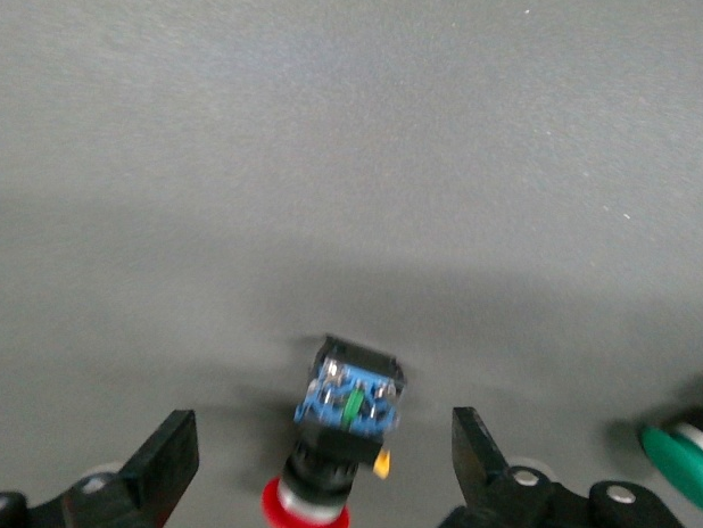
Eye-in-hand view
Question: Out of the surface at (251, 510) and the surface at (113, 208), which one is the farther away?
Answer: the surface at (251, 510)

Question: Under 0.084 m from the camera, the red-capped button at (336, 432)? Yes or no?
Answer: no

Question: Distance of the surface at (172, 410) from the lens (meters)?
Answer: 0.193 m

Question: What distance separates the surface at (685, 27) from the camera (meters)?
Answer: 0.172 m

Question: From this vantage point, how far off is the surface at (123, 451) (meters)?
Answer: 0.196 m

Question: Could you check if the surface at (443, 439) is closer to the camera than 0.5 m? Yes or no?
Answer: yes

